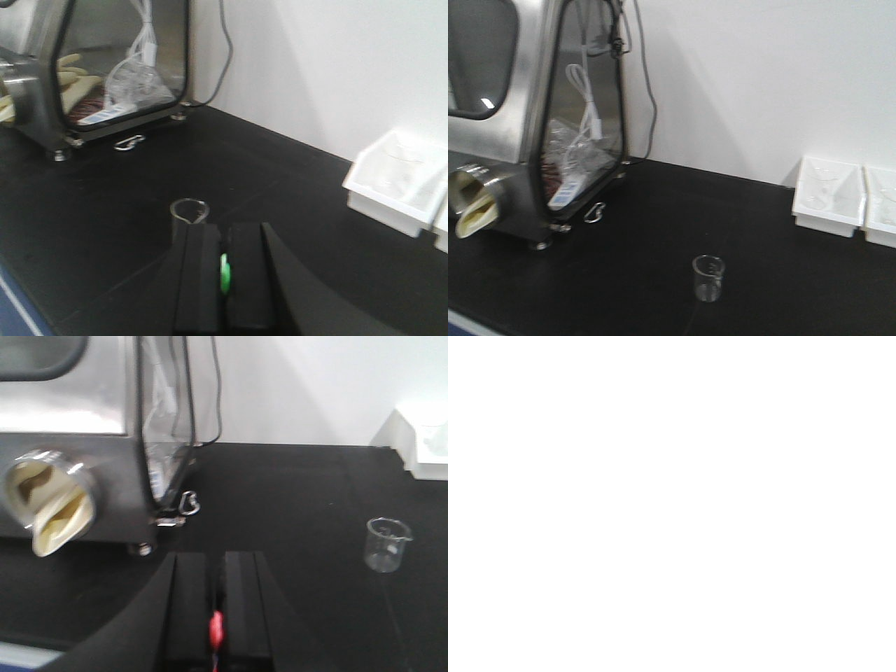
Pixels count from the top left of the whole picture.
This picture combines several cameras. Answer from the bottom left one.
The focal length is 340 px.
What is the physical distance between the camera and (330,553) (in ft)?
1.98

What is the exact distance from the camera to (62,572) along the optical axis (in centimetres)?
60.2

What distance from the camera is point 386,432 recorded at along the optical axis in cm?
98.2

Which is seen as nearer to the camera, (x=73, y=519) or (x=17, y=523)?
(x=73, y=519)

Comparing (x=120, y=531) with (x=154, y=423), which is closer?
(x=120, y=531)

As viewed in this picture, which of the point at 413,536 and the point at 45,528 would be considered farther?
the point at 413,536

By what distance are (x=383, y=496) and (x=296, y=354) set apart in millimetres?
437

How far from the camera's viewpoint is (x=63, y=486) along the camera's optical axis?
565 mm

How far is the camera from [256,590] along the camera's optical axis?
9.3 cm

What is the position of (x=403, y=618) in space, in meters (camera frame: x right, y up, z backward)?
(0.256, -0.179, -0.482)

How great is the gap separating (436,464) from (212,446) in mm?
581

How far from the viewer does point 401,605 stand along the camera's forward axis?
502 millimetres

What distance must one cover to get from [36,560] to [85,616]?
18.3 cm

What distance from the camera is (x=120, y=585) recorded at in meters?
0.57

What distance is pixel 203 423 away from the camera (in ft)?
3.49

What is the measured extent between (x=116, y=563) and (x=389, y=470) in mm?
675

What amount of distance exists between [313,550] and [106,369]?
0.44 metres

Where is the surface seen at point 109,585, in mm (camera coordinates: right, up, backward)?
(-175, -159, -569)

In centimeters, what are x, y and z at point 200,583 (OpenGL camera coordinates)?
(-0.5, -2.6, -9.6)

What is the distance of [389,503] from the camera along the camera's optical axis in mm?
735

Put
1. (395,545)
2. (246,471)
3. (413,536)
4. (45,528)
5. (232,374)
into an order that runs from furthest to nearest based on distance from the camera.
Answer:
(232,374) → (246,471) → (413,536) → (45,528) → (395,545)

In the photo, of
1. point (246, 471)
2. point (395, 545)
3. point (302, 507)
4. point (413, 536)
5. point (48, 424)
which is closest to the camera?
point (48, 424)

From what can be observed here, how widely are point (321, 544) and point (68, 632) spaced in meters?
0.43
